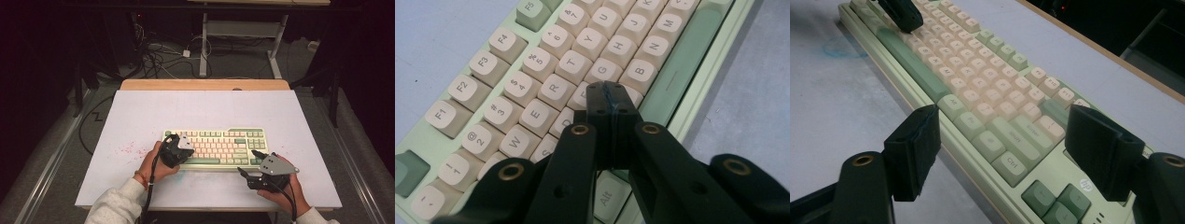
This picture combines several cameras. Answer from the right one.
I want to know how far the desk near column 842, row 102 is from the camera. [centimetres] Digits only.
17.9
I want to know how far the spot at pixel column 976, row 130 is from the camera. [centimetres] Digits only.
16.1
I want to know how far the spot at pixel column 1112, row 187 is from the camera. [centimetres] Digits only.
7.4
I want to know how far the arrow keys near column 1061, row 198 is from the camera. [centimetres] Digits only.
14.3
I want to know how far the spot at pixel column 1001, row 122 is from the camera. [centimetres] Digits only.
17.1
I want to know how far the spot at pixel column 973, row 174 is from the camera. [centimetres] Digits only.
15.3
